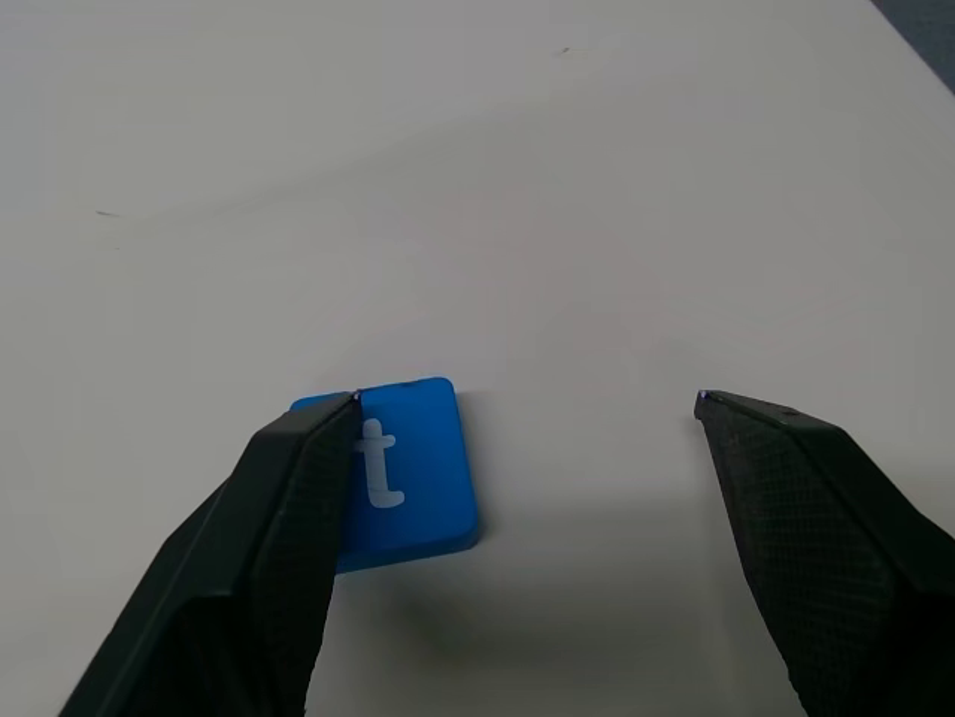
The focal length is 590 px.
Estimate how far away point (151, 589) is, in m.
0.060
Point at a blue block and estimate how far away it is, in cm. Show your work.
Position in the image: (415, 508)
Edges: (379, 388), (411, 559)
Size in the image = sqrt((411 - 379)^2 + (559 - 388)^2) = 174 px
Actual size ≈ 3.1 cm
Distance from the camera = focal length * actual size / size in the image = 590 * 3.1 / 174 = 10.5 cm
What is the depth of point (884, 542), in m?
0.061
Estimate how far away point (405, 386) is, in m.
0.109
